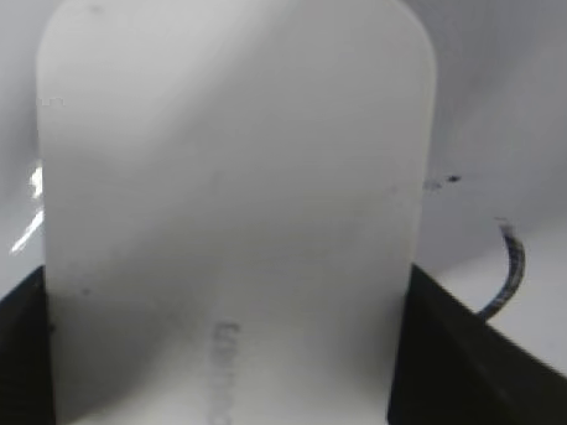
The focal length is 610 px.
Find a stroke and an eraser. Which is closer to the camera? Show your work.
Stroke: at (511, 265), depth ≈ 14.4 cm
Eraser: at (230, 174), depth ≈ 10.0 cm
Depths: 10.0 < 14.4
Closer to the camera: eraser
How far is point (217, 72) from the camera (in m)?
0.10
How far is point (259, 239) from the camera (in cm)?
10.2
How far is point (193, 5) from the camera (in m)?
0.09
